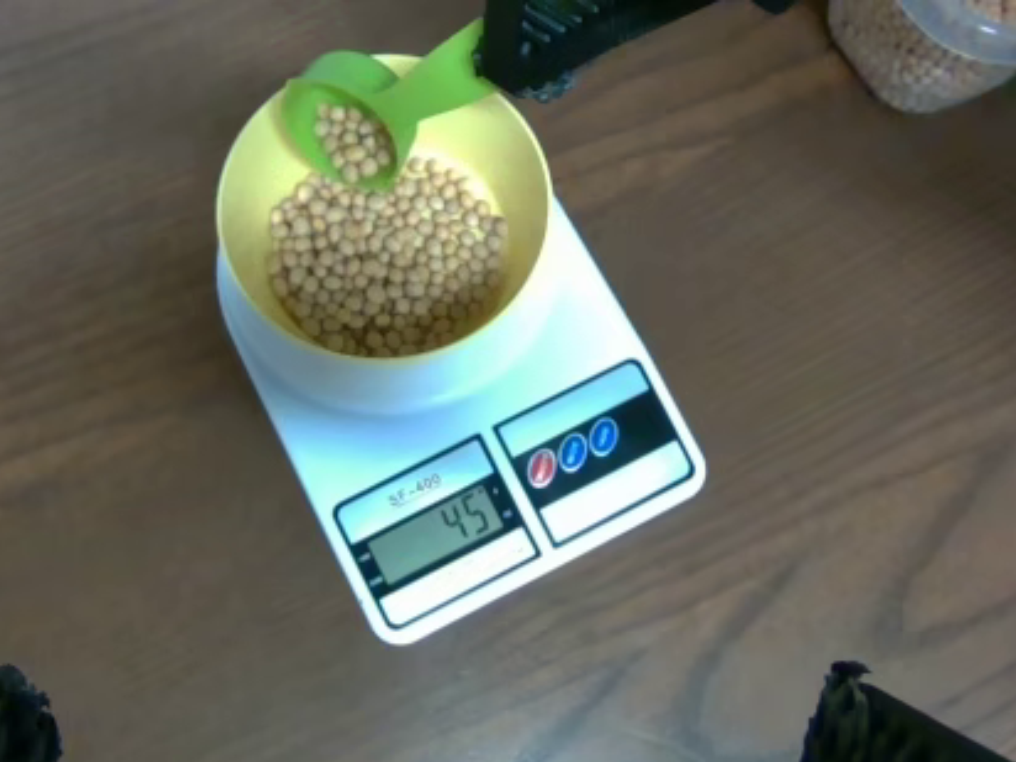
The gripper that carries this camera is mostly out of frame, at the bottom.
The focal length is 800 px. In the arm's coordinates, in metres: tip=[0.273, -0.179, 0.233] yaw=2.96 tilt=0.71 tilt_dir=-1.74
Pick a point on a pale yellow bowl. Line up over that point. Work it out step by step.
Pale yellow bowl: at (245, 173)
Going straight down, the gripper lands at: (434, 676)
Error right in the picture ≈ -0.072 m
Error up in the picture ≈ 0.180 m
Picture right, in the arm's axes = (cos(yaw), sin(yaw)) = (cos(2.96), sin(2.96)) = (-0.984, 0.181)
Picture up, in the arm's axes = (-sin(yaw), cos(yaw)) = (-0.181, -0.984)
Move = error right × picture right + error up × picture up = -0.072 × (-0.984, 0.181) + 0.180 × (-0.181, -0.984) = (0.038, -0.190) m
New position = tip + move = (0.273, -0.179) + (0.038, -0.190) = (0.311, -0.369) m
Distance to move = √(0.038² + (-0.190)²) = 0.194 m
Lined up already (within 0.02 m)? 0.194 ≥ 0.02, so no
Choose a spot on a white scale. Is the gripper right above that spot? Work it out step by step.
White scale: at (602, 457)
Going straight down, the gripper lands at: (434, 676)
Error right in the picture ≈ 0.067 m
Error up in the picture ≈ 0.088 m
Picture right, in the arm's axes = (cos(yaw), sin(yaw)) = (cos(2.96), sin(2.96)) = (-0.984, 0.181)
Picture up, in the arm's axes = (-sin(yaw), cos(yaw)) = (-0.181, -0.984)
Move = error right × picture right + error up × picture up = 0.067 × (-0.984, 0.181) + 0.088 × (-0.181, -0.984) = (-0.082, -0.074) m
New position = tip + move = (0.273, -0.179) + (-0.082, -0.074) = (0.191, -0.253) m
Distance to move = √((-0.082)² + (-0.074)²) = 0.110 m
Lined up (within 0.02 m)? 0.110 ≥ 0.02, so no
